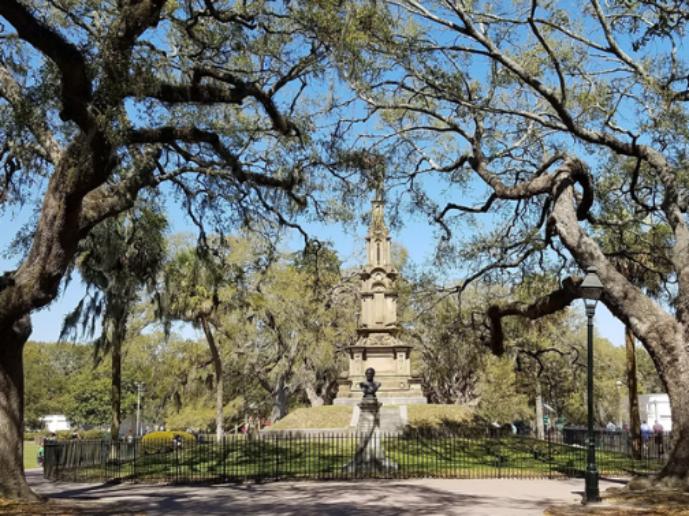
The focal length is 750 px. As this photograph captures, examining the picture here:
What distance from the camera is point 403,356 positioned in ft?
125

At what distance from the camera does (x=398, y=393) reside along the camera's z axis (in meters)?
37.1

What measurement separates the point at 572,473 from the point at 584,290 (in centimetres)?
903

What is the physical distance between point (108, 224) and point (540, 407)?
116ft

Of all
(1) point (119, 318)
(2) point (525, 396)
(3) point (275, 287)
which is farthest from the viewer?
(2) point (525, 396)

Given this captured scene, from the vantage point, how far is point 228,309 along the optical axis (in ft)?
120

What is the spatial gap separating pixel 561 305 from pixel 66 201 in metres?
11.4

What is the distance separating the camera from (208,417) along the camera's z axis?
5158 cm

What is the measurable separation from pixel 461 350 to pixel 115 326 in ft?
64.3

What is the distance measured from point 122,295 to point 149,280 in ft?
6.08

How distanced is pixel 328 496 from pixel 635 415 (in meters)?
14.0

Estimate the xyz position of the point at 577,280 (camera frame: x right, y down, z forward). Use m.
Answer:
(5.34, 0.52, 16.94)

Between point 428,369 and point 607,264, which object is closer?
point 607,264

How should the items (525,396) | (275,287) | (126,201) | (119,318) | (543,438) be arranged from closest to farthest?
(126,201) < (119,318) < (543,438) < (275,287) < (525,396)

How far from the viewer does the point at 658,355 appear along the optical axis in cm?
1499

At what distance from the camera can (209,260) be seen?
20356 mm

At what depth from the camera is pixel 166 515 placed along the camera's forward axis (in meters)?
13.4

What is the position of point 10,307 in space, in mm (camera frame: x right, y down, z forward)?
(-6192, 929, 14188)

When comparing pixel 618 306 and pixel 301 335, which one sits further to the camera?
pixel 301 335

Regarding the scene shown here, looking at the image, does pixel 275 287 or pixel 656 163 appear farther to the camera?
pixel 275 287

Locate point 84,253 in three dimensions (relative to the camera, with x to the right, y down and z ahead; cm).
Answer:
(-869, -16, 2547)

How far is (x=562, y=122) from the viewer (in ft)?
55.4

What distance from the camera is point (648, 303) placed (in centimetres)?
1560
